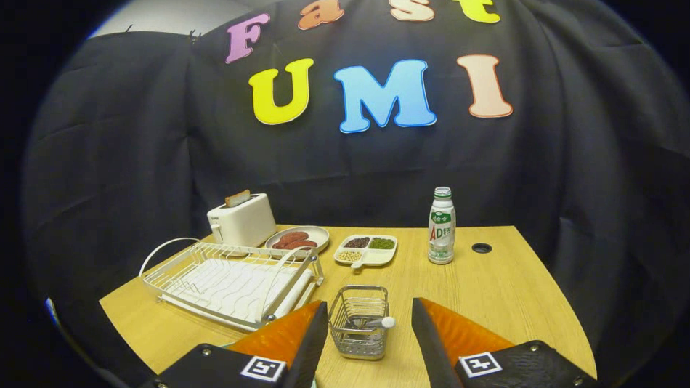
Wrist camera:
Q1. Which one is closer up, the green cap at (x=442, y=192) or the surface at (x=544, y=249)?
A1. The green cap at (x=442, y=192).

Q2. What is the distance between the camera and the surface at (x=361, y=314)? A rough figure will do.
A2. 32 cm.

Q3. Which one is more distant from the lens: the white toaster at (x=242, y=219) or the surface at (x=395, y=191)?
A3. The surface at (x=395, y=191).

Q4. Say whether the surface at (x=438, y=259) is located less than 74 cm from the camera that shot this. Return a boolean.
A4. True

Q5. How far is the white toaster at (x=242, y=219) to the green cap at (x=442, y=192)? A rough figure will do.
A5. 55 cm.

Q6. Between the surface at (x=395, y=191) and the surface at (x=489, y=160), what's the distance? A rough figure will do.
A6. 36 cm.

